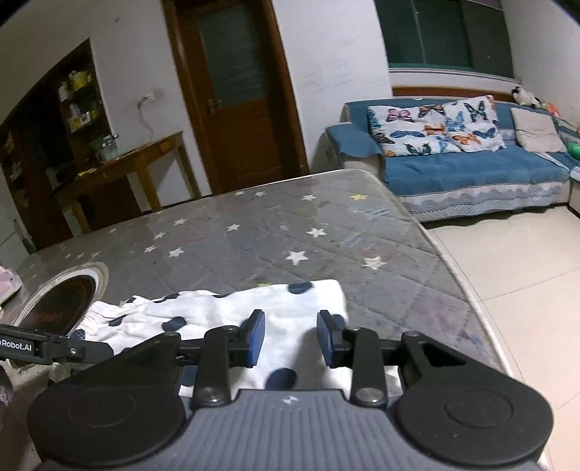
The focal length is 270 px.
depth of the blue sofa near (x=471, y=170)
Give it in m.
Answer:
1.266
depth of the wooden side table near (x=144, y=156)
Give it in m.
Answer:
1.417
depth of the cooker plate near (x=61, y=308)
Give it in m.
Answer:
0.333
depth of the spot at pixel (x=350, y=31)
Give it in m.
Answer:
1.506
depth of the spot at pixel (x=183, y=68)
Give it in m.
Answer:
1.675
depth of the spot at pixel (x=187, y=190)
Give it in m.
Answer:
2.291
